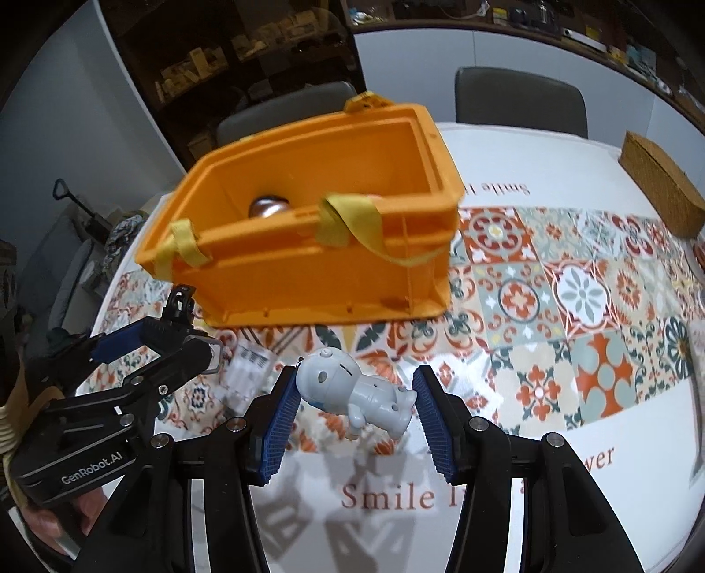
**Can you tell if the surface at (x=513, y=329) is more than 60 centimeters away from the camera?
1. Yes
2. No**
2

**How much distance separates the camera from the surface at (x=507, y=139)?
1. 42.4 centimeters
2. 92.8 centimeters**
1

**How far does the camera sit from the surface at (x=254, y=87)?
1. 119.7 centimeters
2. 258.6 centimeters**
1

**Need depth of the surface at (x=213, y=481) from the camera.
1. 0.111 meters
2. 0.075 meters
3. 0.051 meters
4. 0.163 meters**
3

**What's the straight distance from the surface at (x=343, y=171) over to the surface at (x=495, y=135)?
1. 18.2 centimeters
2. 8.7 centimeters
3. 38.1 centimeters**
3

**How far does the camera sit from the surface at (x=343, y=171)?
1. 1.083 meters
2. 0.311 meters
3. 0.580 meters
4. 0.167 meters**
2

